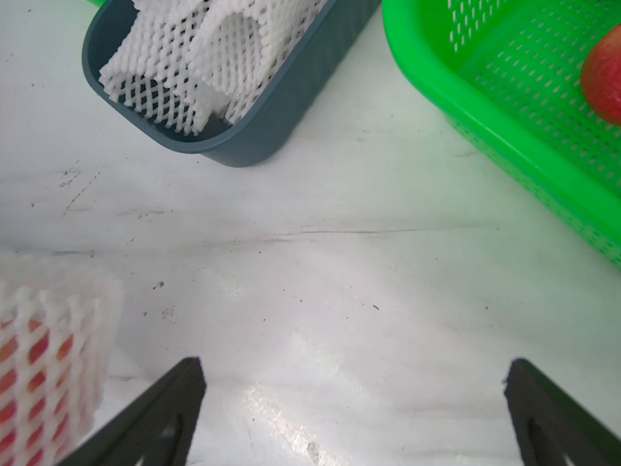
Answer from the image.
Which one is more in the foreground, point 279,260 or point 78,178?
Point 279,260.
I'd like to know the distance between point 78,178 and point 340,298. No need to be exact.
10 inches.
Which of point 462,402 and point 300,250 is at the front, depth-wise?
Point 462,402.
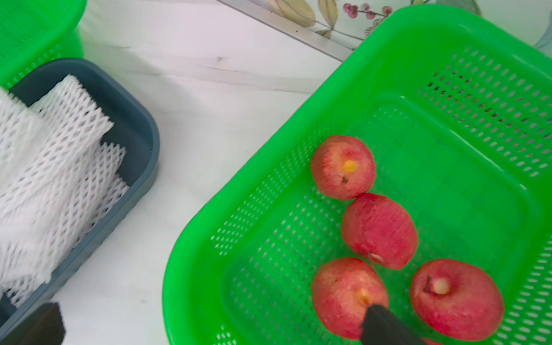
Which one is more in the foreground, point 23,68 or point 390,119?
Point 23,68.
I'd like to know the distance between point 224,206 and point 177,67. No need to be exact.
9 inches.
Which of point 380,217 and point 177,67 is at the front, depth-wise?
Point 380,217.
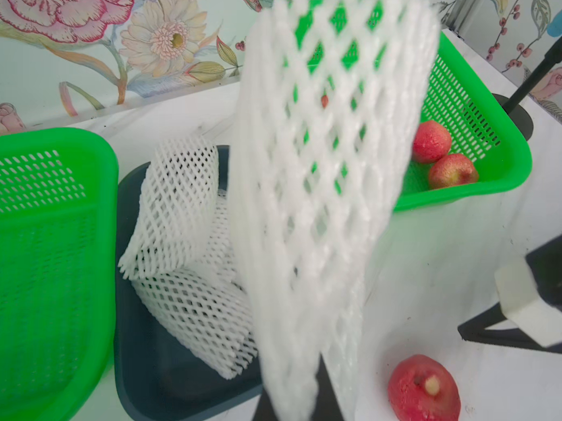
Which one is more in the foreground, point 538,318 or point 477,5?
Point 538,318.
I'd like to know the distance between point 511,40 and point 110,401. No need to be exact.
34 inches.
Which of point 511,40 and point 85,215 is at the front, depth-wise?
Point 85,215.
